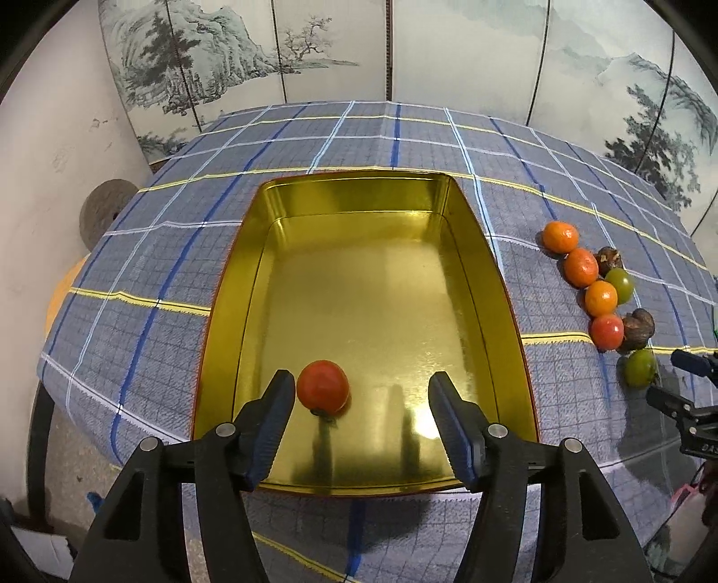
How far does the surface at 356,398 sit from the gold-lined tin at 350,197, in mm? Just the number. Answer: 177
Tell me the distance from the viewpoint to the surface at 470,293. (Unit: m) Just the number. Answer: 0.207
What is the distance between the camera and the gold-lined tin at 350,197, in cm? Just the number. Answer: 24.5
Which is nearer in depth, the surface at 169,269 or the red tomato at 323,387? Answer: red tomato at 323,387
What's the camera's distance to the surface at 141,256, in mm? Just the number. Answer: 253
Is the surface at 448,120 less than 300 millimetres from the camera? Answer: No
